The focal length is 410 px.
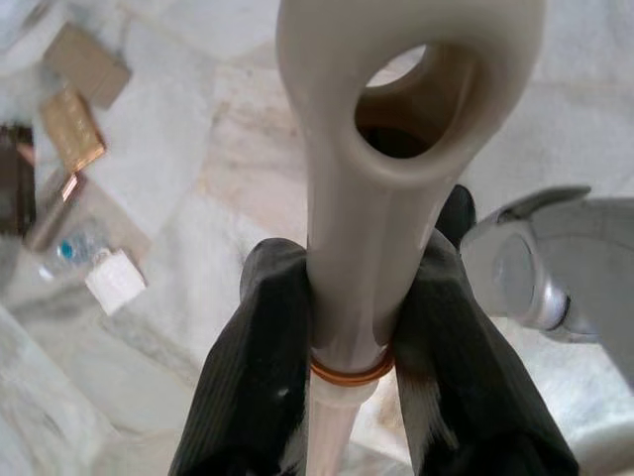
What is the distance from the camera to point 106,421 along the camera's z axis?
0.801 metres

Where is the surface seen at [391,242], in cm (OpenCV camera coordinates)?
(1.1, 0.1, 6.4)

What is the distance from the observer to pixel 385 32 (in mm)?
70

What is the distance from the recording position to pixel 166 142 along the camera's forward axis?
72.3cm

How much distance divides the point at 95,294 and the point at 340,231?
0.836 m

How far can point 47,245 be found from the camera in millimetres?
777

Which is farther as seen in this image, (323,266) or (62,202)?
(62,202)

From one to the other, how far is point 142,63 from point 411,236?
2.634 ft

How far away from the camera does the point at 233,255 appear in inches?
27.98

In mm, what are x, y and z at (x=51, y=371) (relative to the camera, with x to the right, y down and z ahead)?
(-545, 273, 817)

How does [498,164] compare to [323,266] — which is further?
[498,164]

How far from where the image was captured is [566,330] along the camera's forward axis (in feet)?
0.884

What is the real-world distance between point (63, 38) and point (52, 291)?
1.556 ft

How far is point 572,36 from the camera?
23.45 inches

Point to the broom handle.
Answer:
[395,149]

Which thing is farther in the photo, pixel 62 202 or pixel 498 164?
pixel 62 202

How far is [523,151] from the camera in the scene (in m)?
0.610

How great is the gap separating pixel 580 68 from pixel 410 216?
691 mm
